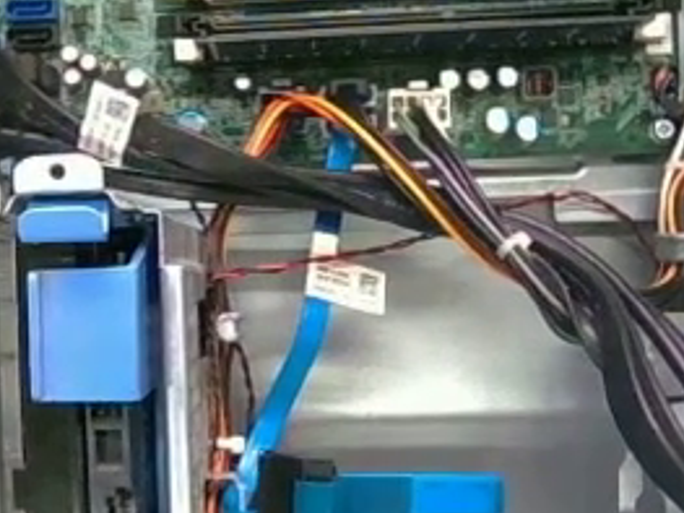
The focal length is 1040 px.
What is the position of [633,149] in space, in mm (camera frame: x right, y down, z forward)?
(92, -34, 345)

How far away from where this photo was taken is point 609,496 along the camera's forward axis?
1.180 ft

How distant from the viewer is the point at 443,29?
32.0cm

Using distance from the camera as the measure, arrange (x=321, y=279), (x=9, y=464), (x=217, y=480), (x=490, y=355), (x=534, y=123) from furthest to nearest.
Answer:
(x=490, y=355), (x=534, y=123), (x=321, y=279), (x=217, y=480), (x=9, y=464)

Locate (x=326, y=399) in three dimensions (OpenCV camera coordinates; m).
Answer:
(-0.006, 0.050, 0.358)

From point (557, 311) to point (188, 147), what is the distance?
107 millimetres

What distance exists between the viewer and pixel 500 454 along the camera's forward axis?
360 mm

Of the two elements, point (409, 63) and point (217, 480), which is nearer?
point (217, 480)

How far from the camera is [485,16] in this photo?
1.097 ft

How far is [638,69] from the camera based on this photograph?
1.130 feet

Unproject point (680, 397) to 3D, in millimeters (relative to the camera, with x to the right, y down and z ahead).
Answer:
(84, 36, 269)

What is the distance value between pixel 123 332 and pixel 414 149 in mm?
131

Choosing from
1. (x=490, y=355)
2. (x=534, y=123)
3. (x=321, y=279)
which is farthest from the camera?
(x=490, y=355)

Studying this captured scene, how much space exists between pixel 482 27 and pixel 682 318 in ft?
0.339

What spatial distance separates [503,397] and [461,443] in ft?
0.070

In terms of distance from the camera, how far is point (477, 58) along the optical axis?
0.339m

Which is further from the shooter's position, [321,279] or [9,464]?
[321,279]

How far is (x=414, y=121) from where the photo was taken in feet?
1.014

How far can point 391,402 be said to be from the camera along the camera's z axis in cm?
35.9

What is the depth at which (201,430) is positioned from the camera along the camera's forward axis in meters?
0.240

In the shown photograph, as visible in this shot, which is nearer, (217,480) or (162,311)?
(162,311)

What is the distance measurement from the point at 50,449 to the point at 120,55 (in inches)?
6.82

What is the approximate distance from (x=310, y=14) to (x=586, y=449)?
6.78 inches
